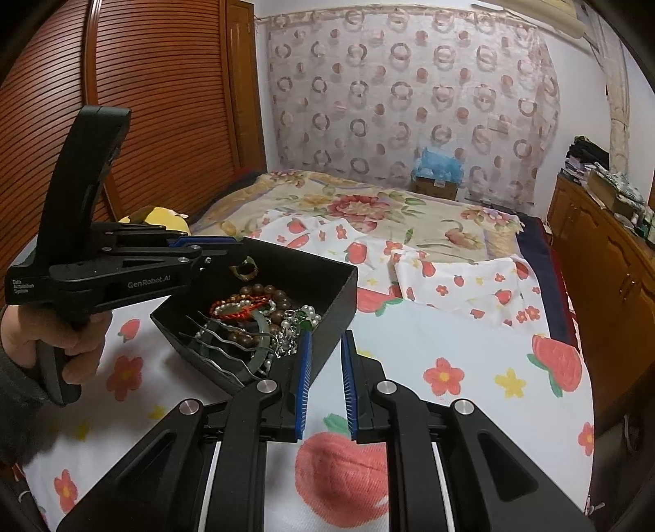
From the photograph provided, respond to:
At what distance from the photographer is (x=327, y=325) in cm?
17.3

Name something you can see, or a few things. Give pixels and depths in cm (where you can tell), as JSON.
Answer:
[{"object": "red cord bracelet", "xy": [242, 307]}, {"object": "black open box", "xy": [340, 303], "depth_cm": 18.3}, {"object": "gold ring", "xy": [245, 270]}, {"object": "slatted wooden door", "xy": [143, 102], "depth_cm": 58.6}]

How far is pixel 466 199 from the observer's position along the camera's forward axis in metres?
1.685

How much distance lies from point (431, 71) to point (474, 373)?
194.9 cm

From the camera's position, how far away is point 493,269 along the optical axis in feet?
2.128

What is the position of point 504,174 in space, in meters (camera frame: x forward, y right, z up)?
(1.403, 1.312, 0.745)

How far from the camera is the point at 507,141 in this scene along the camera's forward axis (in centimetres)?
125.9

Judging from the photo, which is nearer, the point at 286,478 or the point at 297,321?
the point at 286,478

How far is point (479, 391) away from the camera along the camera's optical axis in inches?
6.39

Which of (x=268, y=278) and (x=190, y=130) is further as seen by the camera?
(x=190, y=130)

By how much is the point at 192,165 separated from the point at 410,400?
3.930 feet

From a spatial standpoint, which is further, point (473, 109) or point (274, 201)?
point (473, 109)

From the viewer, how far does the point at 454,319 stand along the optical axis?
8.77 inches

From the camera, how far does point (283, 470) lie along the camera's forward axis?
131 mm

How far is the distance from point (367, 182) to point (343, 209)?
3.486 ft

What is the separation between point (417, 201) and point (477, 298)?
2.191 ft

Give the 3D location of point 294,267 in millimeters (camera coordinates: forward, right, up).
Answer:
(233, -30, 8)

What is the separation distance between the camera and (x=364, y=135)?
1.739m
